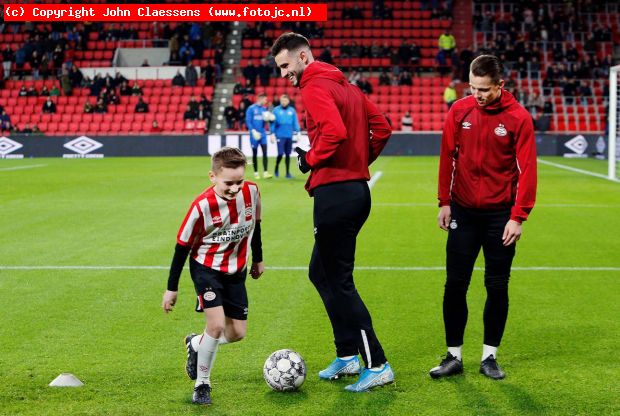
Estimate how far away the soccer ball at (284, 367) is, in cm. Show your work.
Endpoints: (262, 370), (306, 370)
Real size ≈ 25.6 cm
Size in the image = 306 - 262 = 44 px
Focal length ≈ 930 px
Depth = focal length · real size / size in the image = 930 · 25.6 / 44 = 541.1 cm
